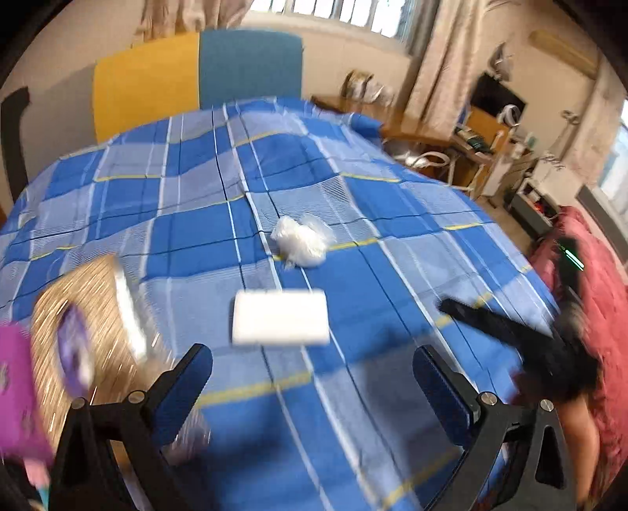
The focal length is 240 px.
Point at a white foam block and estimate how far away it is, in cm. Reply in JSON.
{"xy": [291, 316], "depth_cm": 24.3}
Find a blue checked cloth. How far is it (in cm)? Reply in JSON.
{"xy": [336, 426], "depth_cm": 19.6}
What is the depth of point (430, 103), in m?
1.043
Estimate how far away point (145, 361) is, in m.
0.117
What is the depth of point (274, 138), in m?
0.445
